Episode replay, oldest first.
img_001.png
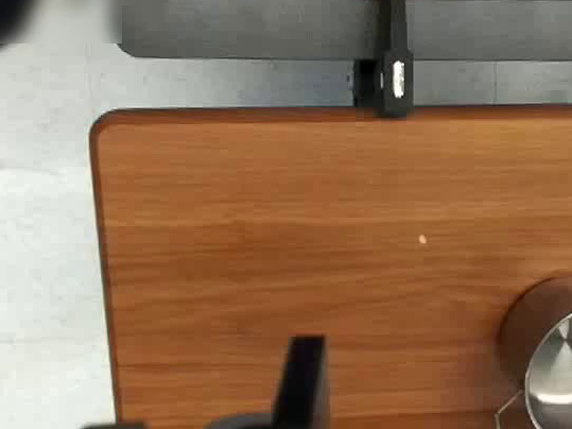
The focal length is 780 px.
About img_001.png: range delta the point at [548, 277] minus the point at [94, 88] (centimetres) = -75.0
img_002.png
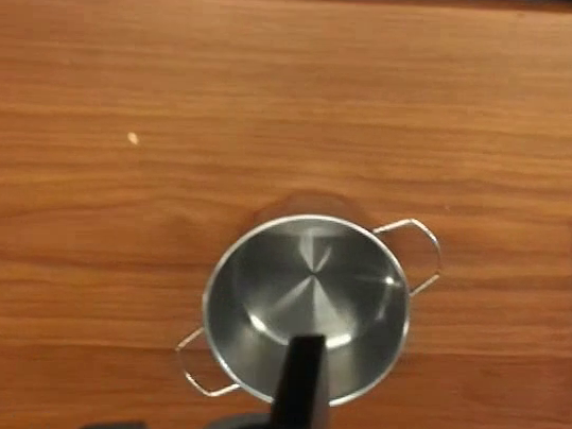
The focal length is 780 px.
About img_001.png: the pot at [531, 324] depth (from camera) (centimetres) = 44.7
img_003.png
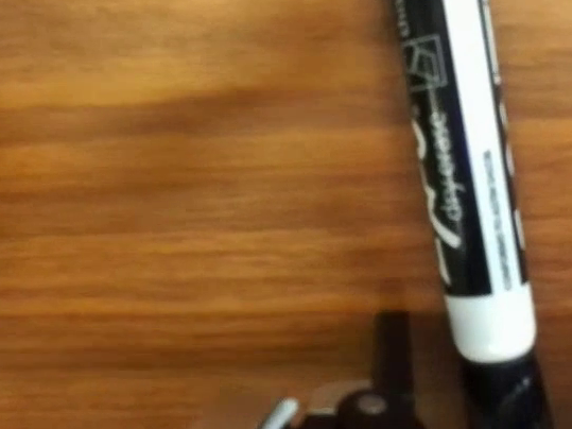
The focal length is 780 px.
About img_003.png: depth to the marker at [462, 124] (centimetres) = 14.9
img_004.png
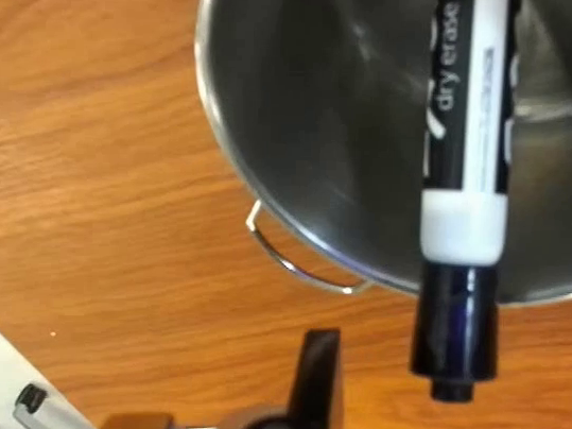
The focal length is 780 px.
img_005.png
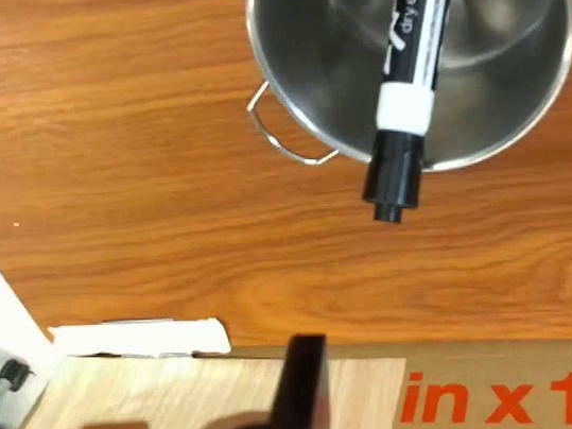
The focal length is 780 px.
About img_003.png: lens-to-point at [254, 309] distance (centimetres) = 17.5
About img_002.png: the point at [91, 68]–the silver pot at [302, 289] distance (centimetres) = 15.7
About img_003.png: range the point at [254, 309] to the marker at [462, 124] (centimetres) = 6.2
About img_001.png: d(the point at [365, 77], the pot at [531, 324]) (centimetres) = 19.3
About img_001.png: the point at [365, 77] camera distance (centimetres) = 51.5
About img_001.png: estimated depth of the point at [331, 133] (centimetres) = 46.6
